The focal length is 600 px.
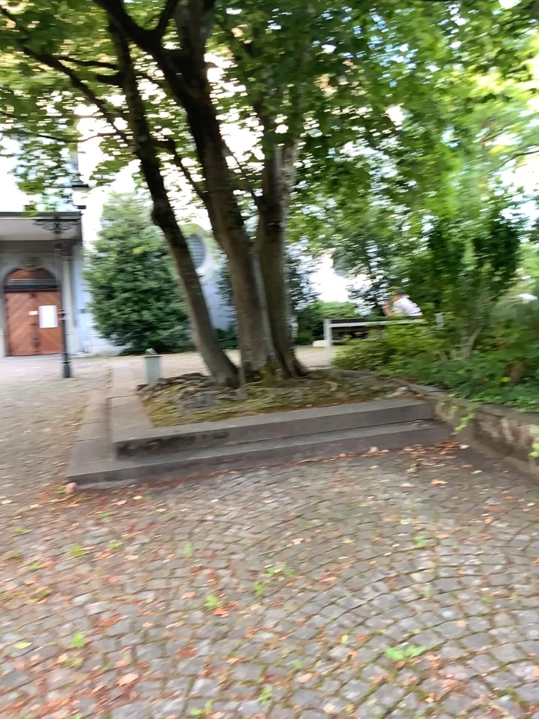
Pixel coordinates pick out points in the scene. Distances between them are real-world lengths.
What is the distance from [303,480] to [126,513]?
125 cm

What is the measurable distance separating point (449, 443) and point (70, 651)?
132 inches

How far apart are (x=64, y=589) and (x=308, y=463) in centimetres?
227

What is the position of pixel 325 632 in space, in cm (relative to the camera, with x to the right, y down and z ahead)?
(22, 107, 229)

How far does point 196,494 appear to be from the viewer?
13.4 ft

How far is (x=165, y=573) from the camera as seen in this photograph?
2893mm

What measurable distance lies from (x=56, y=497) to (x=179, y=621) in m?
2.02

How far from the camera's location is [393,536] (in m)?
3.13

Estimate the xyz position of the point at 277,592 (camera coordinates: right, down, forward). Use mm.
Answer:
(42, 1060, 2625)

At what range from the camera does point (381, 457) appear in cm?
460

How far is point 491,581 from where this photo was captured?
2.57 meters

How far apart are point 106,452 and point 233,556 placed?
217cm

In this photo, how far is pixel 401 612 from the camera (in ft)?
7.79

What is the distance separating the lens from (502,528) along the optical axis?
123 inches

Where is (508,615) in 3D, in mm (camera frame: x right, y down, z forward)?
(928, 1019, 2309)

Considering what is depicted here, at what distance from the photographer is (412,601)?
2455 millimetres

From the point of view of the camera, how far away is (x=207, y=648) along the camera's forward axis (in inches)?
88.3
